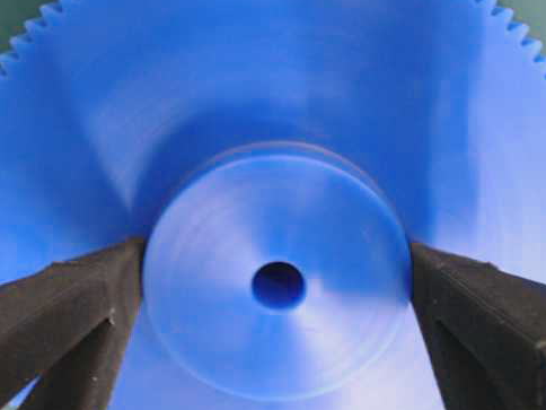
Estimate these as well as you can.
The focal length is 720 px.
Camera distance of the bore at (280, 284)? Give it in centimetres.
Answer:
17.3 cm
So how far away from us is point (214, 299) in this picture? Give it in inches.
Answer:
6.5 in
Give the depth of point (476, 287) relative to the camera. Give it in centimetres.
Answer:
12.0 cm
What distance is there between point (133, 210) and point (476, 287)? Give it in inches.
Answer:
3.3 in
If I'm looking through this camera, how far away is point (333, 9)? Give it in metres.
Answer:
0.156 m
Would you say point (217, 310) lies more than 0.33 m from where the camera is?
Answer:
nope
